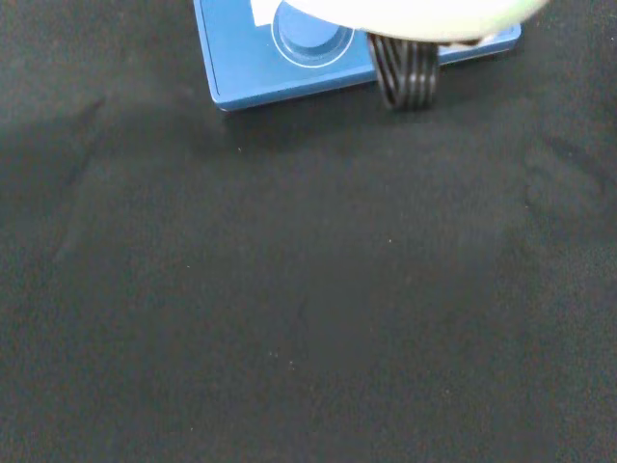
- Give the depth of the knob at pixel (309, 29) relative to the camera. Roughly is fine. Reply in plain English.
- About 0.30 meters from the camera.
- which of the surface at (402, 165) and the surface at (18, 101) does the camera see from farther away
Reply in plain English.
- The surface at (18, 101), by depth.
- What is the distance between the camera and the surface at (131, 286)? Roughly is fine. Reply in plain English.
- Somewhere near 0.29 meters.
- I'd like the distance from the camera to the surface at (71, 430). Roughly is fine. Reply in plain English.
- Looks like 0.27 meters.
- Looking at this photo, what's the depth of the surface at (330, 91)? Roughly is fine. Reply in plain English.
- Roughly 0.33 meters from the viewpoint.
